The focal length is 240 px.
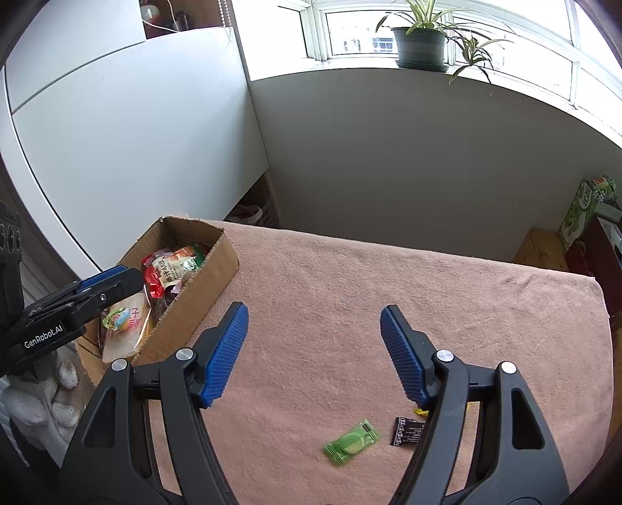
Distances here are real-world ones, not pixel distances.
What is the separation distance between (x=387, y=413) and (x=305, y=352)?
0.104 metres

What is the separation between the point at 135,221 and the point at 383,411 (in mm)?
502

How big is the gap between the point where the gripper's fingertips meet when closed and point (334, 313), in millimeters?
132

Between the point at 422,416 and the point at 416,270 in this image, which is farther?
the point at 416,270

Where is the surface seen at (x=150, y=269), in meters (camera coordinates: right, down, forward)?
(-0.229, 0.034, 0.283)

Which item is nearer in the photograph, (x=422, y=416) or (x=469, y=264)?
(x=422, y=416)

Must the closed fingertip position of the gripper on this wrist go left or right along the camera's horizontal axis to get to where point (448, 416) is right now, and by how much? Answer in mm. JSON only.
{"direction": "right", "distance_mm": 36}

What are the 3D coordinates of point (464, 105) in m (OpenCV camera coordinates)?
(0.392, -0.361, 0.445)

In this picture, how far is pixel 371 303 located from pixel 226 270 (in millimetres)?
183

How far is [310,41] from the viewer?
950 millimetres

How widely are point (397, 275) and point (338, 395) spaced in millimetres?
155

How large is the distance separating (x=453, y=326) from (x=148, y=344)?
0.319 metres

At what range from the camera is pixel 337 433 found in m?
0.163

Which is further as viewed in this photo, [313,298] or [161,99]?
[161,99]

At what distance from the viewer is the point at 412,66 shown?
1.442 feet

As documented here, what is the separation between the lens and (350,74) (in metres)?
0.505

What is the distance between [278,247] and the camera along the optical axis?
33.5cm

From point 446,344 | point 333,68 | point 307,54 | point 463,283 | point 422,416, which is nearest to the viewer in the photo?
point 422,416

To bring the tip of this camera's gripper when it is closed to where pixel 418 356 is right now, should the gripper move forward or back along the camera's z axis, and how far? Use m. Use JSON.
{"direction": "back", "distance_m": 0.057}

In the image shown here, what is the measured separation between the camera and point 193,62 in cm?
39.4

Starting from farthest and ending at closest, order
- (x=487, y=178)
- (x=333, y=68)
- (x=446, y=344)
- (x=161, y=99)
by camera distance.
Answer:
(x=487, y=178), (x=333, y=68), (x=161, y=99), (x=446, y=344)

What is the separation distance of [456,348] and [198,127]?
2.112ft

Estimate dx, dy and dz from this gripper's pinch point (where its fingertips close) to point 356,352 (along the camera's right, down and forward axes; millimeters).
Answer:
(43, 70, 90)

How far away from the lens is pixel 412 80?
46.1cm

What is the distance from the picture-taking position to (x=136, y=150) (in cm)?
34.4

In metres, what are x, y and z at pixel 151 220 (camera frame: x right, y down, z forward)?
(-0.334, -0.051, 0.416)

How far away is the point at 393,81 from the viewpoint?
481 millimetres
